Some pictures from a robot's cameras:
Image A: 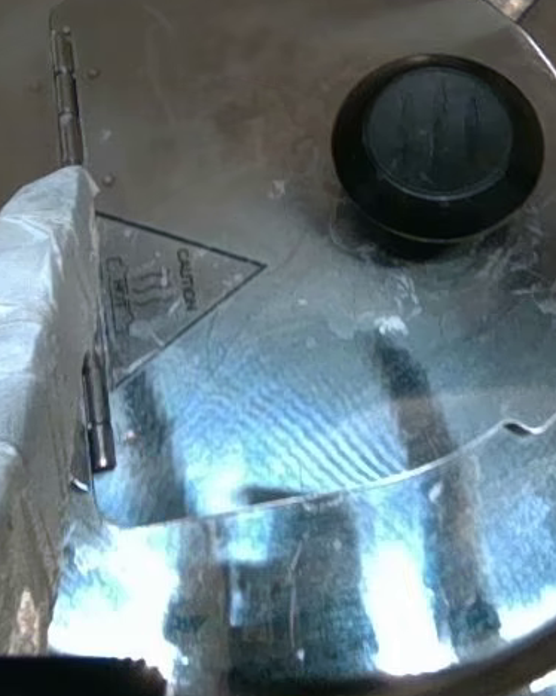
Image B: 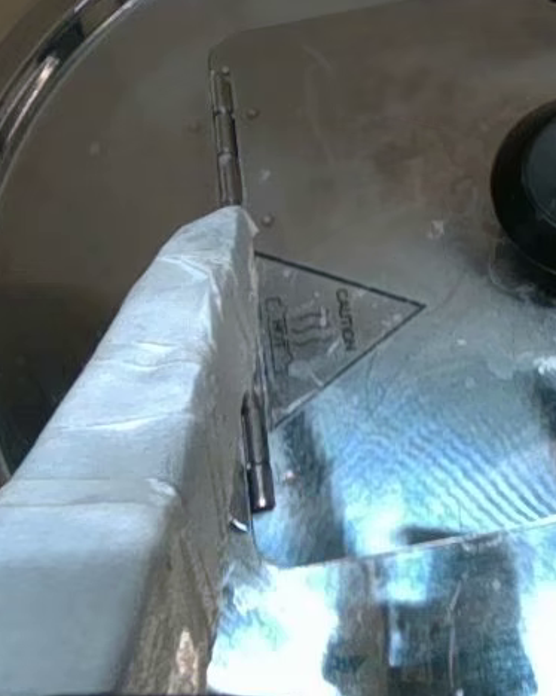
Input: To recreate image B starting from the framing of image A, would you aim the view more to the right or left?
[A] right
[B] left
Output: B
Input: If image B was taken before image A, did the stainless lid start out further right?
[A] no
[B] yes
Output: B
